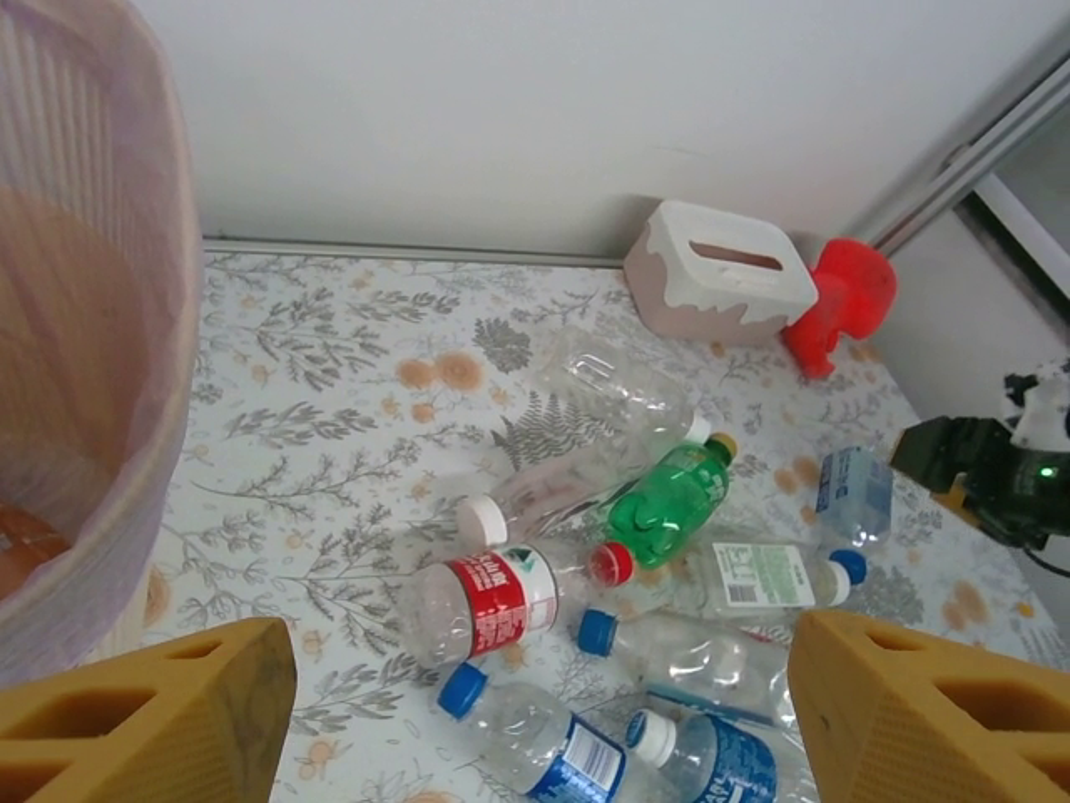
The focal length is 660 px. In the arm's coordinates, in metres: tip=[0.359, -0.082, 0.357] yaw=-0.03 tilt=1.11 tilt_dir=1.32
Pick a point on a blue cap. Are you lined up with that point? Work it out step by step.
Blue cap: pixel (465, 685)
Where the gripper would land, going straight down: below the picture
Offset right in the picture: about 0.086 m
Offset up in the picture: about 0.066 m
Picture right, in the arm's axes = (cos(yaw), sin(yaw)) = (cos(-0.03), sin(-0.03)) = (1.000, -0.030)
Picture up, in the arm's axes = (-sin(yaw), cos(yaw)) = (0.030, 1.000)
Move = offset right * picture right + offset up * picture up = 0.086 * (1.000, -0.030) + 0.066 * (0.030, 1.000) = (0.088, 0.063) m
New position = tip + move = (0.359, -0.082) + (0.088, 0.063) = (0.447, -0.019) m
Length of the move = sqrt(0.088^2 + 0.063^2) = 0.108 m
Lined up (within 0.02 m)? 0.108 >= 0.02, so no
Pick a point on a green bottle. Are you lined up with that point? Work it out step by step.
Green bottle: pixel (671, 502)
Where the gripper would land, going straight down: below the picture
Offset right in the picture: about 0.245 m
Offset up in the picture: about 0.211 m
Picture right, in the arm's axes = (cos(yaw), sin(yaw)) = (cos(-0.03), sin(-0.03)) = (1.000, -0.030)
Picture up, in the arm's axes = (-sin(yaw), cos(yaw)) = (0.030, 1.000)
Move = offset right * picture right + offset up * picture up = 0.245 * (1.000, -0.030) + 0.211 * (0.030, 1.000) = (0.251, 0.204) m
New position = tip + move = (0.359, -0.082) + (0.251, 0.204) = (0.610, 0.122) m
Length of the move = sqrt(0.251^2 + 0.204^2) = 0.323 m
Lined up (within 0.02 m)? 0.323 >= 0.02, so no
